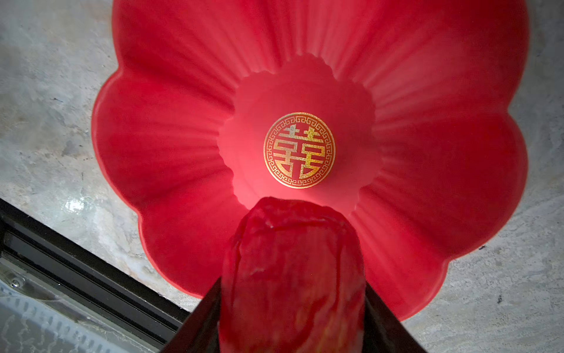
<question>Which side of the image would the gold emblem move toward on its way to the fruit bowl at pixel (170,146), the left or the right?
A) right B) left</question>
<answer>B</answer>
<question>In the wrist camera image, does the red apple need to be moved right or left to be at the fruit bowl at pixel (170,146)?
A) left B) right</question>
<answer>A</answer>
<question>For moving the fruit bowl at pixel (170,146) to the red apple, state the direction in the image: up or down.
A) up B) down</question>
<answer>B</answer>
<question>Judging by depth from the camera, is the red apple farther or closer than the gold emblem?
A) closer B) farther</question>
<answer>A</answer>
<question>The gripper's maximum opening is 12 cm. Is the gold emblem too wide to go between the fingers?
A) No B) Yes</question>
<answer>A</answer>
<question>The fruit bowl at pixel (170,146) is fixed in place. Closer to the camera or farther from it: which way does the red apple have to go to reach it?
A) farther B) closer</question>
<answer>A</answer>
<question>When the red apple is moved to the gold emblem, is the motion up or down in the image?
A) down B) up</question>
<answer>B</answer>
